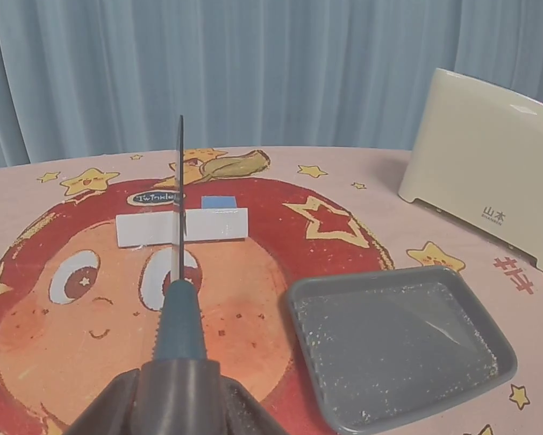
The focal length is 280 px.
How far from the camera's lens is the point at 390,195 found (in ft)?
1.204

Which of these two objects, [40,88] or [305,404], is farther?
[40,88]

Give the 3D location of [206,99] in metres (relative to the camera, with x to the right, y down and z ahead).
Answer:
(-0.191, -0.381, 0.851)

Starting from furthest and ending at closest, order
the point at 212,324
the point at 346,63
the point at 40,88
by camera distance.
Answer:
the point at 346,63 > the point at 40,88 > the point at 212,324

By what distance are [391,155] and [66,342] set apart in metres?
0.537

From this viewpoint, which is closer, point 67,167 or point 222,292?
point 222,292

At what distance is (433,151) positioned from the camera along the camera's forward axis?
317 millimetres

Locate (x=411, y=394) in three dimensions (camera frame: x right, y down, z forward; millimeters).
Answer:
(88, 99, 147)

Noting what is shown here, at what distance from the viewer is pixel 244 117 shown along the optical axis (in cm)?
91.5

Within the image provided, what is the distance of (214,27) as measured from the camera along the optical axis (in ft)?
2.429

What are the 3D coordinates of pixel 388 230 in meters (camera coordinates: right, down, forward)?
(0.123, 0.013, 0.297)

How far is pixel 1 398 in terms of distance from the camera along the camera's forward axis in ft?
0.296

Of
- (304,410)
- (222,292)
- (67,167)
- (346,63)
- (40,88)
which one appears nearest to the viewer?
(304,410)

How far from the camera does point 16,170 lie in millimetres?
333

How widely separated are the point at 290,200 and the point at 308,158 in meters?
0.140

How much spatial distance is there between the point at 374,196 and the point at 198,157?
0.825ft

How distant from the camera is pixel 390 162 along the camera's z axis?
474 millimetres

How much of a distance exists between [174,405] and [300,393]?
0.109 metres

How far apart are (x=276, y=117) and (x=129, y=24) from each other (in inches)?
21.74

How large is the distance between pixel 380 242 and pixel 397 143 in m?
0.977

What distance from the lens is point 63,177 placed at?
322 millimetres

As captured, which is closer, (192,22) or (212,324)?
(212,324)

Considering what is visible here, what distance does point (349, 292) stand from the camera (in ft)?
0.686
